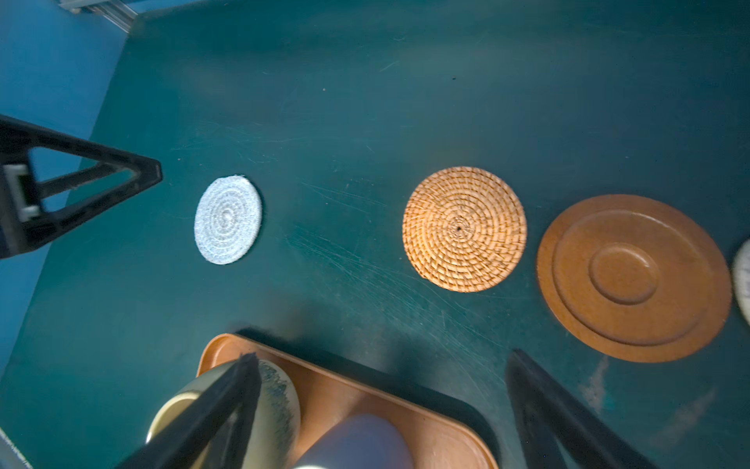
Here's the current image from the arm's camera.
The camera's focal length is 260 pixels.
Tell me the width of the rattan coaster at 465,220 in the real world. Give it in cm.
About 10.6 centimetres
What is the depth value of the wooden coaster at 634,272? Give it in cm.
About 19.1 centimetres
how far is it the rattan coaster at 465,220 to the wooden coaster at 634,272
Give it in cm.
About 12.2 centimetres
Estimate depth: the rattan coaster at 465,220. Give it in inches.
About 9.4 inches
